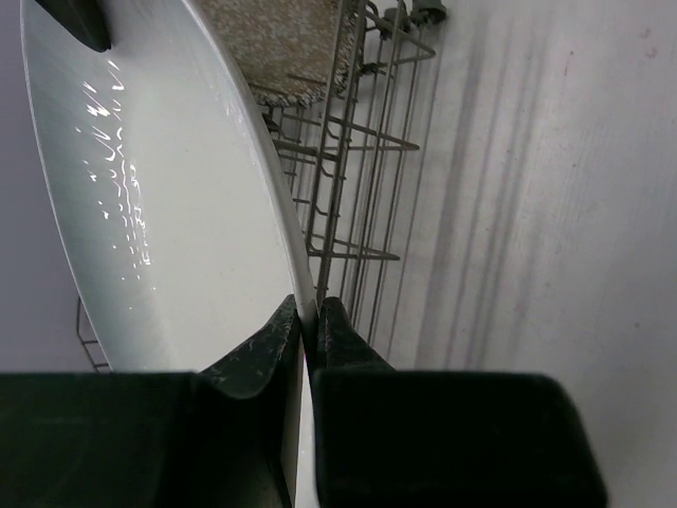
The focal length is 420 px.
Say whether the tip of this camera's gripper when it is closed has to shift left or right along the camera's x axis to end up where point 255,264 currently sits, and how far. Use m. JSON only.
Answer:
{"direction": "left", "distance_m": 0.025}

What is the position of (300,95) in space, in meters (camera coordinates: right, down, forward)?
(-0.038, -0.206, 0.528)

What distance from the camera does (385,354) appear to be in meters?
0.470

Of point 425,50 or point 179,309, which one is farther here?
point 425,50

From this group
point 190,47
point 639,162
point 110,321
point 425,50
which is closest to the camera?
point 190,47

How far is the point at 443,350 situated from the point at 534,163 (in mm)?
192

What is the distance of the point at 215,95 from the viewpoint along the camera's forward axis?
5.94 inches

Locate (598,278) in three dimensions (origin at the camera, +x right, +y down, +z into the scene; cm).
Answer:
(19.9, 1.6, 30.6)

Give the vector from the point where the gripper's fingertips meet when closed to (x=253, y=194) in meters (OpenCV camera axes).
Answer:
(-0.024, -0.041, 0.009)

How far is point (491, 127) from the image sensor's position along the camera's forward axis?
0.378m

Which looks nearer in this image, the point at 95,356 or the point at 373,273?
the point at 373,273

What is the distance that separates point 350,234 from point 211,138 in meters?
0.351

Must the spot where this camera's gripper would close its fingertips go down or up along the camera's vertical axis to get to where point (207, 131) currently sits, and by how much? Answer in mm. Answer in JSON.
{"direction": "up", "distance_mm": 66}

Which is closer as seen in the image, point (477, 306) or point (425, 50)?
point (477, 306)

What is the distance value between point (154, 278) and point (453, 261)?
28.0 cm

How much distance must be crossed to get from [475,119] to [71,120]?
1.092 feet

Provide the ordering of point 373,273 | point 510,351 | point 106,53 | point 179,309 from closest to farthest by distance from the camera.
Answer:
point 106,53 < point 179,309 < point 510,351 < point 373,273

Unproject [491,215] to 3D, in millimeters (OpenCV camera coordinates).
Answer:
(146, -39, 375)

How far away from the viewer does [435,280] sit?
1.384ft

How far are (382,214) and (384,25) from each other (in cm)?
19.3

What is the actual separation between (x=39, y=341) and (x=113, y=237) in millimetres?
528

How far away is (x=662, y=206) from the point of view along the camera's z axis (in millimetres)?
278

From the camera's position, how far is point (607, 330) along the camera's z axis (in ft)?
0.984

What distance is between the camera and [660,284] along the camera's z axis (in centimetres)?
27.7

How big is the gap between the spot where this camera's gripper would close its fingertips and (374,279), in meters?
0.338

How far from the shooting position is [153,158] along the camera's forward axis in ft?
0.623

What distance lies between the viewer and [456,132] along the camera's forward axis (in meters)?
0.407
